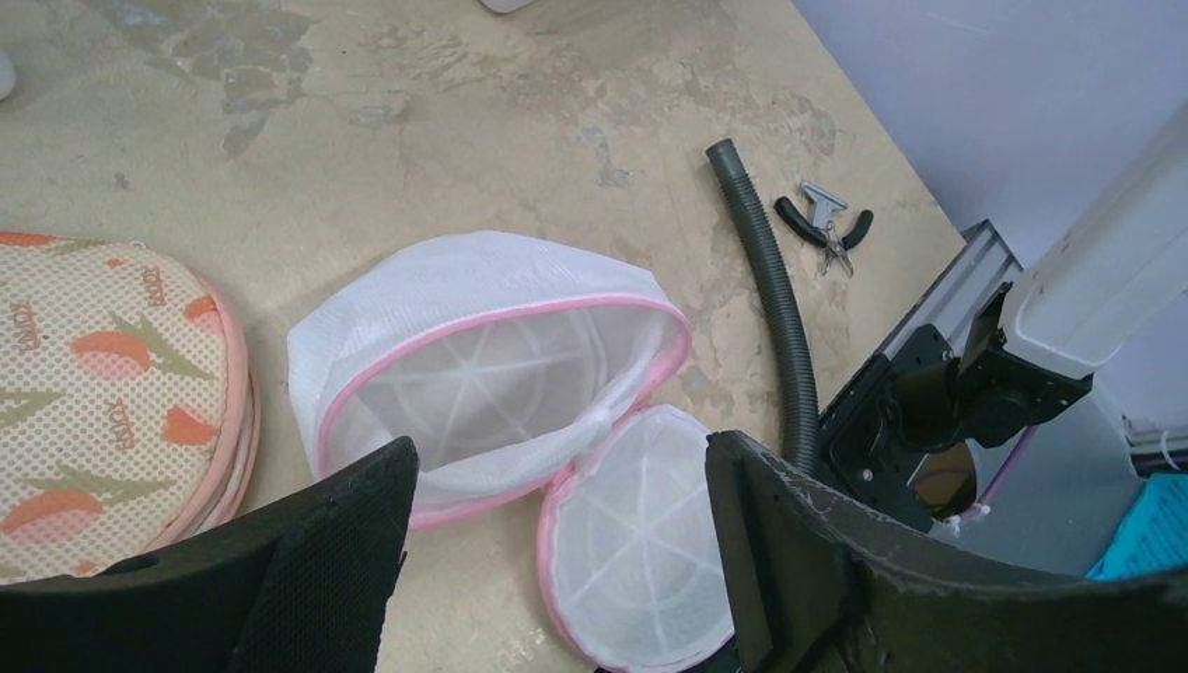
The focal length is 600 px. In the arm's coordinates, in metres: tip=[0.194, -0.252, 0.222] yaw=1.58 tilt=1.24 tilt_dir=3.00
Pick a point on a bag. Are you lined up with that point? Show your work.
Bag: at (496, 349)
Going straight down, the gripper lands at: (454, 502)
Offset right in the image ~ 0.030 m
Offset up in the image ~ 0.101 m
Image right, in the arm's axes = (cos(yaw), sin(yaw)) = (cos(1.58), sin(1.58)) = (-0.009, 1.000)
Image up, in the arm's axes = (-sin(yaw), cos(yaw)) = (-1.000, -0.009)
Move = offset right * image right + offset up * image up = 0.030 * (-0.009, 1.000) + 0.101 * (-1.000, -0.009) = (-0.101, 0.029) m
Target = tip + move = (0.194, -0.252) + (-0.101, 0.029) = (0.093, -0.223) m
Length of the move = sqrt((-0.101)**2 + 0.029**2) = 0.105 m
Lined up (within 0.02 m)? 0.105 >= 0.02, so no
